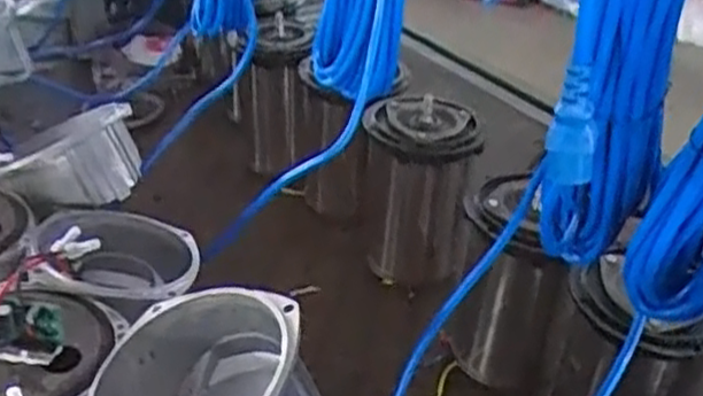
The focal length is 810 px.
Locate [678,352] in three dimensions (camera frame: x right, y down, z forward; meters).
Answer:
(0.273, 0.130, 0.672)

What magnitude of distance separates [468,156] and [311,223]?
349 mm

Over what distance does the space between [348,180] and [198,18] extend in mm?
378

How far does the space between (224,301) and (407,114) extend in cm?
48.7

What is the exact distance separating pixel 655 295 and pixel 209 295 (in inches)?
11.39

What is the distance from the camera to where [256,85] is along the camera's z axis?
1.243 metres

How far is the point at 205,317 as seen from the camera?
54.2 centimetres

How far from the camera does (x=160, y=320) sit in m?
0.536

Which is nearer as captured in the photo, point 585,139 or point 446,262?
point 585,139

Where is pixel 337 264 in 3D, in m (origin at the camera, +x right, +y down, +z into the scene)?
(-0.020, 0.092, 1.110)

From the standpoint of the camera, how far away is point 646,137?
20.43 inches

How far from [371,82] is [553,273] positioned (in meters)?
0.270

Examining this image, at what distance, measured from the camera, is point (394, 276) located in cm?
102.5

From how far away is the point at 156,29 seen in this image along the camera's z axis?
1409 millimetres

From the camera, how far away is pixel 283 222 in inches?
47.08

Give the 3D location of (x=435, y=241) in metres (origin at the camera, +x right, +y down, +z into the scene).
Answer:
(0.103, 0.053, 0.988)

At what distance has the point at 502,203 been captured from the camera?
0.811 meters

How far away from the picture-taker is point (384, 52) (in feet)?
2.300

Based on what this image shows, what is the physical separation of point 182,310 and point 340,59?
27.6cm

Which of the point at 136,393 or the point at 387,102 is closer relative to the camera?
the point at 136,393

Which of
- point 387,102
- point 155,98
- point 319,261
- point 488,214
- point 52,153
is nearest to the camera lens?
point 52,153

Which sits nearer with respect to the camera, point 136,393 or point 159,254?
point 136,393

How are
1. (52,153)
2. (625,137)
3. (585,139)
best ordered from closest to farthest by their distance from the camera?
(585,139)
(625,137)
(52,153)
